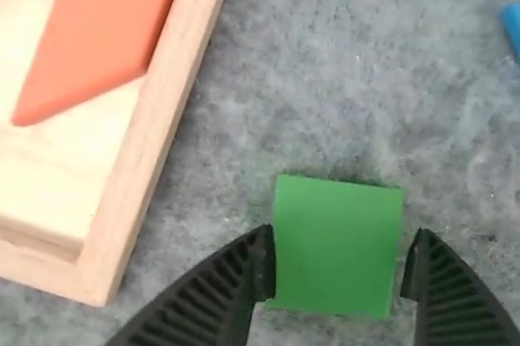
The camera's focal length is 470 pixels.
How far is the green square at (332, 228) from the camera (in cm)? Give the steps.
Real size ≈ 3.7 cm
Edge pixels: (322, 313), (338, 181)
Size in pixels = √((338 - 322)² + (313 - 181)²) = 133 px
Distance from the camera = focal length · real size / size in pixels = 470 · 3.7 / 133 = 13.1 cm
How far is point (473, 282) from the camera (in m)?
0.104
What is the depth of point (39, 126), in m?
0.133
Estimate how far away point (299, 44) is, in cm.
14.1
